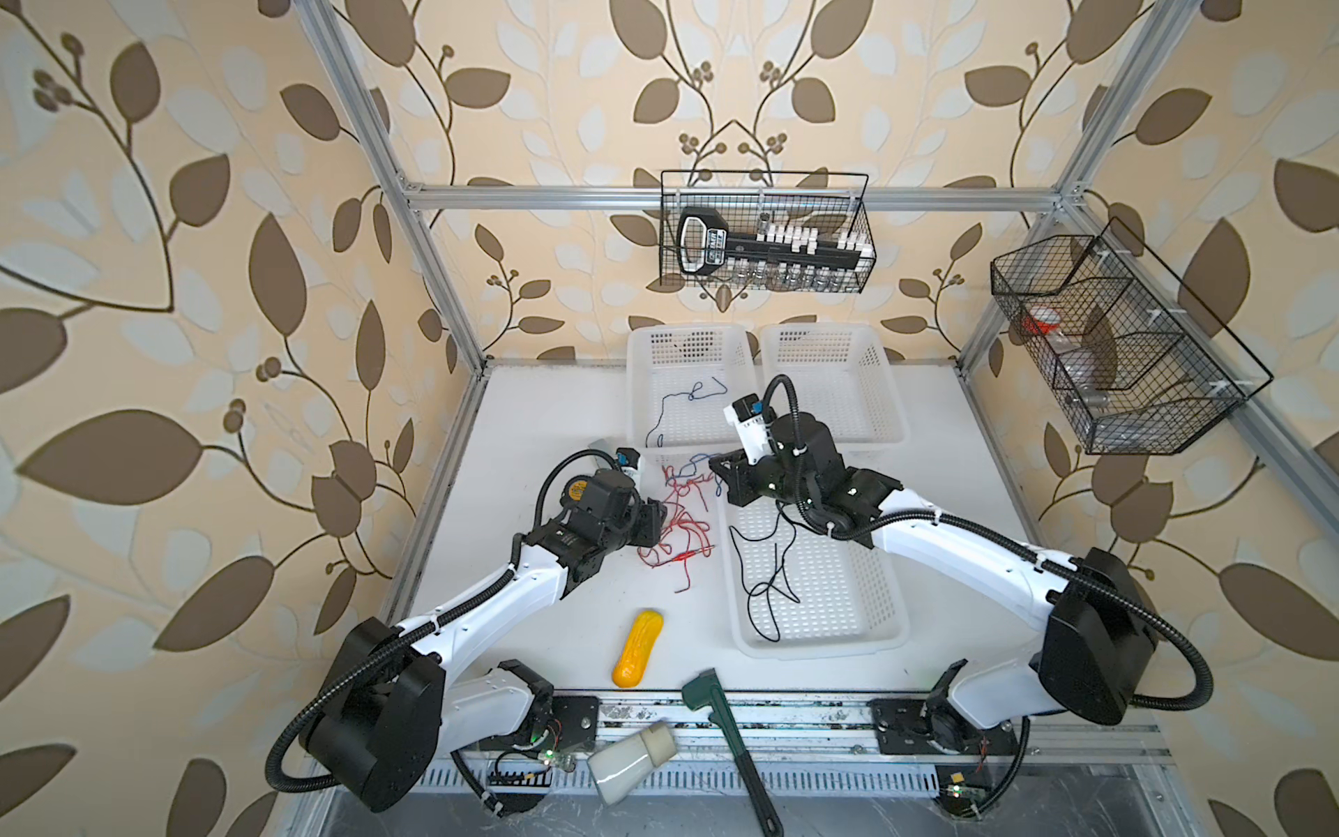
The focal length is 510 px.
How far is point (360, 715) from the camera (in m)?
0.43
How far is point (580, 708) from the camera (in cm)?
77.6
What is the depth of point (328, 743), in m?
0.42
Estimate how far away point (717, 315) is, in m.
1.16
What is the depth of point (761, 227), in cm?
81.6
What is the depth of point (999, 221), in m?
0.98
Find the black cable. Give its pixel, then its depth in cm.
(780, 637), 82.2 cm
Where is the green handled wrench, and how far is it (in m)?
(705, 690), 0.775 m
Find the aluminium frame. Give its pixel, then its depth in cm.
(592, 722), 74.9 cm
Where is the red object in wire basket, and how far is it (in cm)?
(1046, 319), 81.6 cm
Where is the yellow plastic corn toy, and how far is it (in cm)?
(644, 635), 80.3 cm
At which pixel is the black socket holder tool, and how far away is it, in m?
(704, 242), 0.851 m
